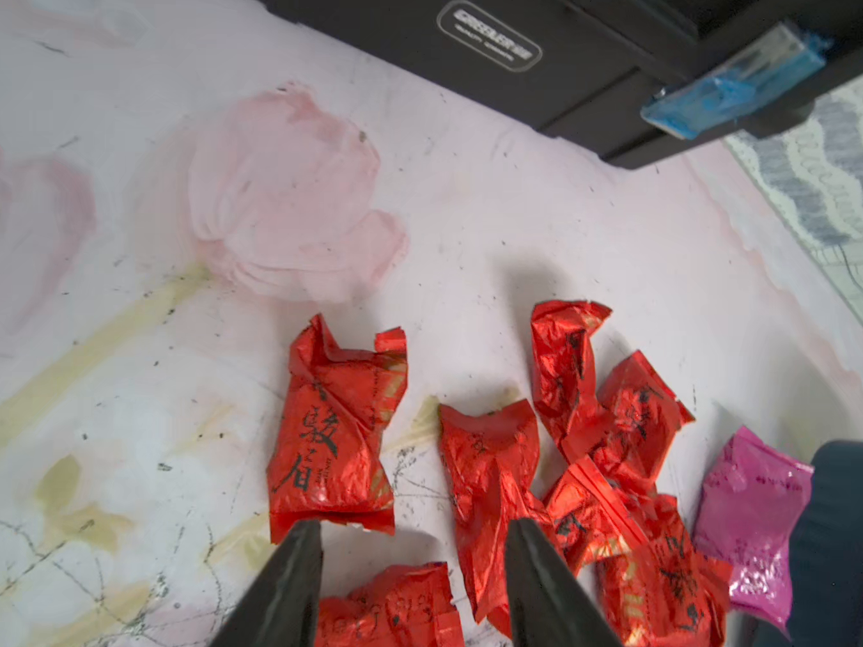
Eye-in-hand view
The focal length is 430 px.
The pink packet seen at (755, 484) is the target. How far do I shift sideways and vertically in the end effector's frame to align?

Aligning the claw with the pink packet seen at (755, 484) in the tool frame takes 254 mm to the right and 169 mm down.

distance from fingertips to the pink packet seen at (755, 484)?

It's 346 mm.

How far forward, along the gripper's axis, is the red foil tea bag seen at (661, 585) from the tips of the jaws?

Roughly 96 mm ahead of the tips.

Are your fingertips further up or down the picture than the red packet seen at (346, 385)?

In the picture, the fingertips appear further down.

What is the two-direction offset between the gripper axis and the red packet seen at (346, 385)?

Aligning the claw with the red packet seen at (346, 385) in the tool frame takes 29 mm to the left and 26 mm down.

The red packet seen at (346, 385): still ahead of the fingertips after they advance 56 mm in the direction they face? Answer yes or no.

Yes.

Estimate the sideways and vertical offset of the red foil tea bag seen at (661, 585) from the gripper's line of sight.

150 mm to the right and 174 mm down, then it's aligned.

